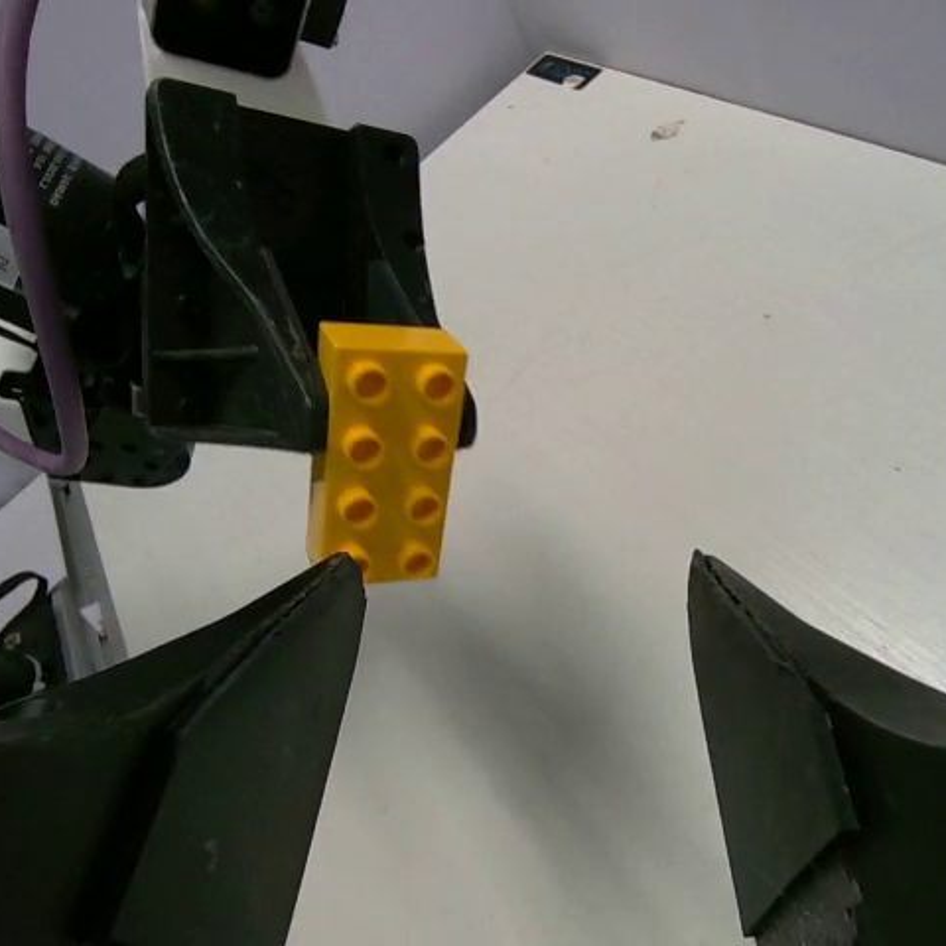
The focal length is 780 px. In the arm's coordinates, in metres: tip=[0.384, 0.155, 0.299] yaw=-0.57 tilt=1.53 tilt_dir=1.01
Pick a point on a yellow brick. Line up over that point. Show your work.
Yellow brick: pixel (393, 379)
Spot straight below the gripper: (780, 857)
Gap right in the picture: about -0.028 m
Gap up in the picture: about 0.047 m
Picture right, in the arm's axes = (cos(yaw), sin(yaw)) = (cos(-0.57), sin(-0.57)) = (0.842, -0.540)
Picture up, in the arm's axes = (-sin(yaw), cos(yaw)) = (0.540, 0.842)
Move = gap right * picture right + gap up * picture up = -0.028 * (0.842, -0.540) + 0.047 * (0.540, 0.842) = (0.002, 0.055) m
Target = tip + move = (0.384, 0.155) + (0.002, 0.055) = (0.386, 0.210) m
Length of the move = sqrt(0.002^2 + 0.055^2) = 0.055 m
Lined up before moving (within 0.02 m)? 0.055 >= 0.02, so no
